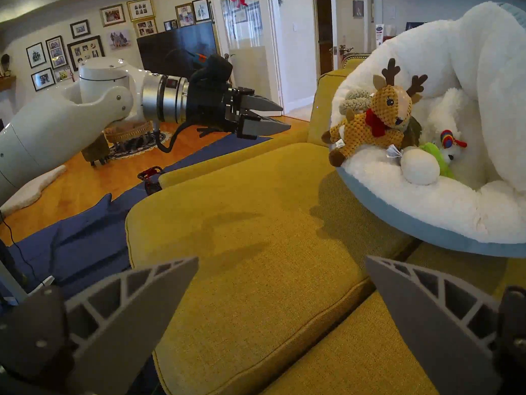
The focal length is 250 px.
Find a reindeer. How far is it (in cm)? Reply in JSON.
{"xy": [381, 126], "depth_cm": 41.1}
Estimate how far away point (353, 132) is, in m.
0.417
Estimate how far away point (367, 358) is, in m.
0.276
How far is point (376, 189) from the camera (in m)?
0.384
